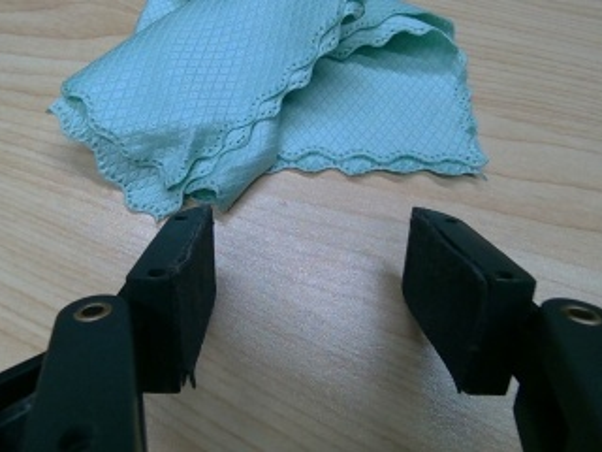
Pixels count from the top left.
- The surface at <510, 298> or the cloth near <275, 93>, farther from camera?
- The cloth near <275, 93>.
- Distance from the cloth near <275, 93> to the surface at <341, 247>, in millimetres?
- 51 mm.
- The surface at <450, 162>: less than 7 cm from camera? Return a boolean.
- False
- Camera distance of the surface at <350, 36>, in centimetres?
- 14.4 cm.
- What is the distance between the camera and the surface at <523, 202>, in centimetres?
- 12.6 cm.
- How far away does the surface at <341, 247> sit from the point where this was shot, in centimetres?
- 11.5 cm.
